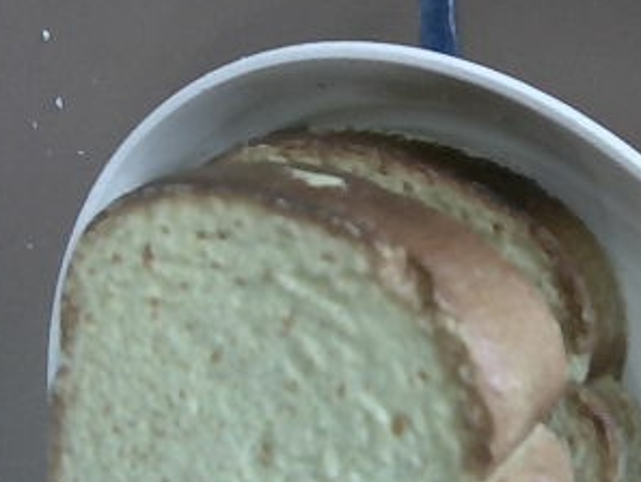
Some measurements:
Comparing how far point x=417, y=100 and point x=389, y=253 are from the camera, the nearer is point x=389, y=253.
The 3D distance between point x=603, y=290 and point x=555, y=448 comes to 36 millimetres.
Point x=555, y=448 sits 161 millimetres from the camera.
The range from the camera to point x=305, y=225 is 157 millimetres.
